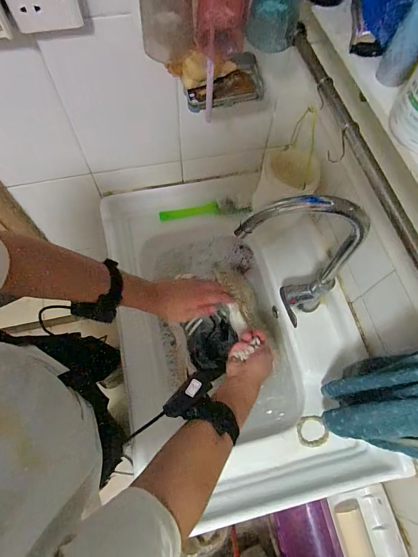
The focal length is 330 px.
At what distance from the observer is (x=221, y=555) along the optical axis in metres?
1.19

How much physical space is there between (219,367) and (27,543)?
0.44 metres

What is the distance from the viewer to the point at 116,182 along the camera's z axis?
0.75m

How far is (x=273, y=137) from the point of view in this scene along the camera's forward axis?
70.1 cm

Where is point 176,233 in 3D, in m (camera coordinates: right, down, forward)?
(-0.080, -0.111, 0.808)

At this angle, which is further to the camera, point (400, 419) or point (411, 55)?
point (400, 419)

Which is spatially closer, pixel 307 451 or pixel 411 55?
pixel 411 55

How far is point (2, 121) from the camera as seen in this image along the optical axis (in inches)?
22.68

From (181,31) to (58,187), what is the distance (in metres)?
0.43

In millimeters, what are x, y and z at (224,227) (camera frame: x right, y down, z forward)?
(37, -126, 803)

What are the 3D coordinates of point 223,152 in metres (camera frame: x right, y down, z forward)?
(0.032, -0.281, 0.732)

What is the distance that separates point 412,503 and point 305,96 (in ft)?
2.44

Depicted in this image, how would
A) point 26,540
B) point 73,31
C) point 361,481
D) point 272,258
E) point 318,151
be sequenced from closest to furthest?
point 26,540 → point 73,31 → point 361,481 → point 318,151 → point 272,258

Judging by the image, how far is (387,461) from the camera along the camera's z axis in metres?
0.57

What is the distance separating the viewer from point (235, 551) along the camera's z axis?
1.13 metres

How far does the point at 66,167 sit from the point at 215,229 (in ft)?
1.17

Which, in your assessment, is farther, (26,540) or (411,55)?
(411,55)

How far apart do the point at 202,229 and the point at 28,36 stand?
47.5cm

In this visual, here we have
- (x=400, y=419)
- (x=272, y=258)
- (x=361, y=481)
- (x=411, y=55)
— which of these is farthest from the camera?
(x=272, y=258)

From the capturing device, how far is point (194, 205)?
2.630 ft

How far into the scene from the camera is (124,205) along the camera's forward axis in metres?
0.78

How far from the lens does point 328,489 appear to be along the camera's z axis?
1.826ft

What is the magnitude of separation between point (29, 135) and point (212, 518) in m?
0.75
